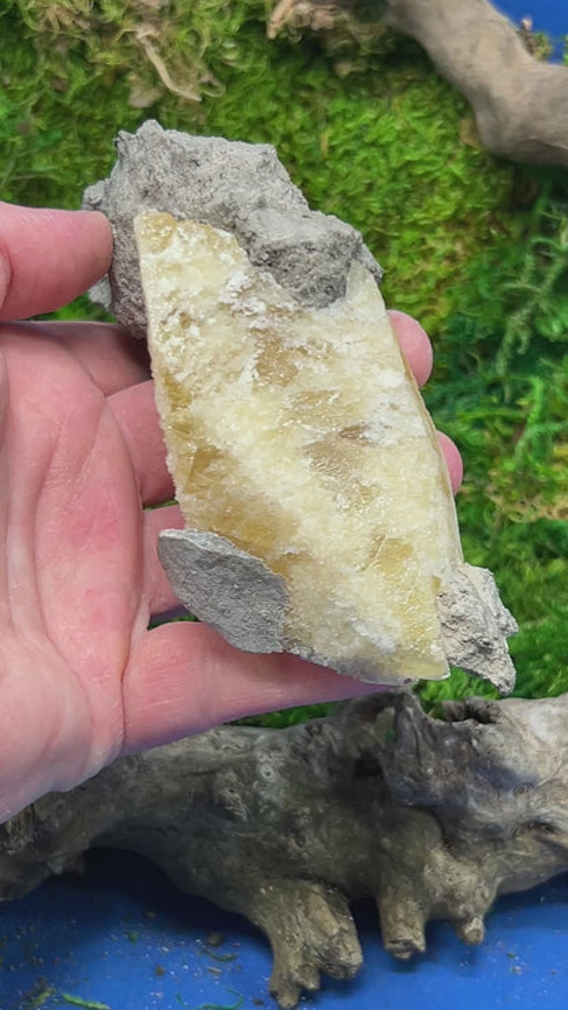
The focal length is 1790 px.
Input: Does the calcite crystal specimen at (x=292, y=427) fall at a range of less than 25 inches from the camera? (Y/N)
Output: Y
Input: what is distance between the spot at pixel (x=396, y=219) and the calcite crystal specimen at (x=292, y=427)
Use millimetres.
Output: 132 millimetres
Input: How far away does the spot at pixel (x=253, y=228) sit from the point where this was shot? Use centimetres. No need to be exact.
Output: 33 centimetres
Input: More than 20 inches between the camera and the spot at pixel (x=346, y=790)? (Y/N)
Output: N
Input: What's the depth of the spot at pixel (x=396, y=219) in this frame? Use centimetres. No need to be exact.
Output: 44 centimetres
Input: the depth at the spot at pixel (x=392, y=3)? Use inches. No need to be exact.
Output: 17 inches
